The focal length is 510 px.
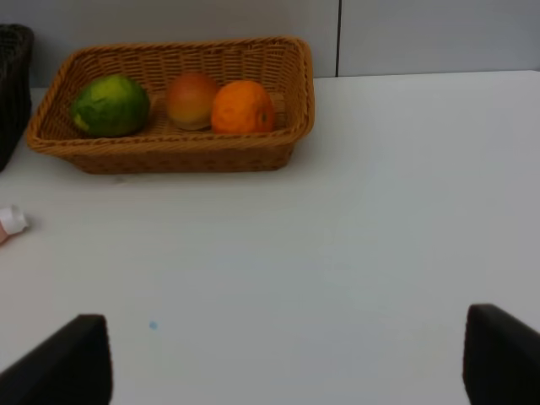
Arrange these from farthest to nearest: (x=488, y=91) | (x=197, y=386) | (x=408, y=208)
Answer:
(x=488, y=91), (x=408, y=208), (x=197, y=386)

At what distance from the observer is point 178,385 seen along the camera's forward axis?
0.401 meters

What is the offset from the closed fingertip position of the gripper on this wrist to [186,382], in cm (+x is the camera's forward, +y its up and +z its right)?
(28.2, -10.7, -6.9)

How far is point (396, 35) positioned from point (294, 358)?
445 mm

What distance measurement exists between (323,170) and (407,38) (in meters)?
0.230

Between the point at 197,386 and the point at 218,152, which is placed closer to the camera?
the point at 197,386

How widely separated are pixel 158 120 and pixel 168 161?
0.112 meters

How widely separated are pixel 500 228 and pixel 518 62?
301mm

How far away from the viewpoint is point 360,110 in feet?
2.131

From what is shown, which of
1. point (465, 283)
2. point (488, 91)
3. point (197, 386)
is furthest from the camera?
point (488, 91)

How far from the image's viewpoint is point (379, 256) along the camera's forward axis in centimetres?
48.2

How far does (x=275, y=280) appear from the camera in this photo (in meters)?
0.467

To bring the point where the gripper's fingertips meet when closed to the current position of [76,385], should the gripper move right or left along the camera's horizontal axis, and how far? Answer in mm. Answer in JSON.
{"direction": "left", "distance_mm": 43}

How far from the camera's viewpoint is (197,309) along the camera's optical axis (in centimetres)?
45.0

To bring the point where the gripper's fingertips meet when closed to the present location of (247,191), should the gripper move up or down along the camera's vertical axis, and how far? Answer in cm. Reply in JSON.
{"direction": "up", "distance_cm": 4.7}

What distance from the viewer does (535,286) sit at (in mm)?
451

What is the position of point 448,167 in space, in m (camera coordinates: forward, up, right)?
(0.567, 0.043, 0.200)

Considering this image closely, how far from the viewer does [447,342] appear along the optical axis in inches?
16.43

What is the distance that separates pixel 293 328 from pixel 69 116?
362 mm

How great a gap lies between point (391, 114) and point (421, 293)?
0.888 ft

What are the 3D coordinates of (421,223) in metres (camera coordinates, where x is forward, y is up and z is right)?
(0.510, -0.016, 0.153)

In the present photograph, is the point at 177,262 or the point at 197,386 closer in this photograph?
the point at 197,386

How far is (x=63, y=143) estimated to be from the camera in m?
0.519

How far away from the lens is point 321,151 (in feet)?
1.956

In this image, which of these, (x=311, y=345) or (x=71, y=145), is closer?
(x=311, y=345)

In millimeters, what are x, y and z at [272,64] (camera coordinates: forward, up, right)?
(654, 182, 5)

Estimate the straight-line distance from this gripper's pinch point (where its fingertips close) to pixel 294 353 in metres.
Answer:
0.309
